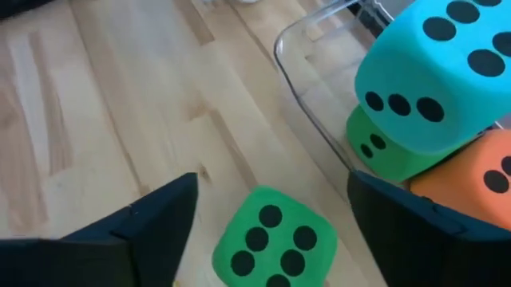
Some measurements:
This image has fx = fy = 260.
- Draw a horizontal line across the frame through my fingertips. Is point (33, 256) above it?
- No.
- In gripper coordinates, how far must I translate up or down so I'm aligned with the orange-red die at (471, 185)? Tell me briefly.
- You'd move 4.1 cm down.
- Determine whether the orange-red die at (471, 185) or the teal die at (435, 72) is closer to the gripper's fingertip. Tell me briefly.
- Nearer: the teal die
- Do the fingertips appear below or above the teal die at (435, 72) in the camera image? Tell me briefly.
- In the camera image, the fingertips are below the teal die at (435, 72).
